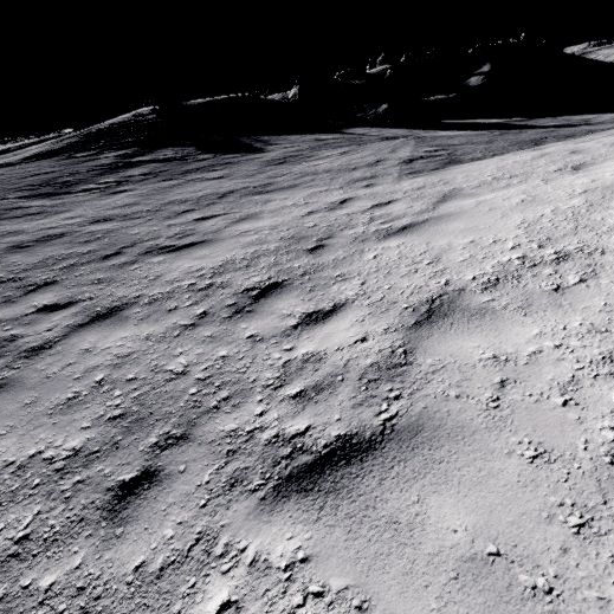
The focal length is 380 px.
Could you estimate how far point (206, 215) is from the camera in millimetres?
9034

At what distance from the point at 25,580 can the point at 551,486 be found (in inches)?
113

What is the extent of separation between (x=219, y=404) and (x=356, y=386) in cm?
115

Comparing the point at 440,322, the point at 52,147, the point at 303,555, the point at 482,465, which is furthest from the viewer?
the point at 52,147

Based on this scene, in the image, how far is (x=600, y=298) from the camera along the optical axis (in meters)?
2.91

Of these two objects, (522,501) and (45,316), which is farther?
(45,316)

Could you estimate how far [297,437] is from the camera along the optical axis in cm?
259

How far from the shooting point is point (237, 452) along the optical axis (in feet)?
8.63

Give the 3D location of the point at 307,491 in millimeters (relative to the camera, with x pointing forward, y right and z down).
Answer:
(2184, -1, 1086)

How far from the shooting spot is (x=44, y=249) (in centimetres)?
802

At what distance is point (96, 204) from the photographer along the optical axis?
37.4 ft

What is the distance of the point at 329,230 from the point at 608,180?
3.87 m

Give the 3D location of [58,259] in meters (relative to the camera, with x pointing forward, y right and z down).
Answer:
(7.34, -4.78, -0.90)

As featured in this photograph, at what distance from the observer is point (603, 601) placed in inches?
54.8

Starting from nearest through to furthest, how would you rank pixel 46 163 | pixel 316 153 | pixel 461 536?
1. pixel 461 536
2. pixel 316 153
3. pixel 46 163

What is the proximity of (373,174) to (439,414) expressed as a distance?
28.8 ft

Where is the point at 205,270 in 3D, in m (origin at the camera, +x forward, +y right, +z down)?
(5.83, -1.56, -0.55)

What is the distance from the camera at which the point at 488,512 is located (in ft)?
5.84

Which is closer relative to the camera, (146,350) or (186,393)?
(186,393)

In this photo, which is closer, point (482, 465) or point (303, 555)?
point (303, 555)

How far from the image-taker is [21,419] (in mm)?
3351

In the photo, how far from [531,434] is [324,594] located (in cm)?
137

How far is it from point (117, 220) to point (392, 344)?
864cm
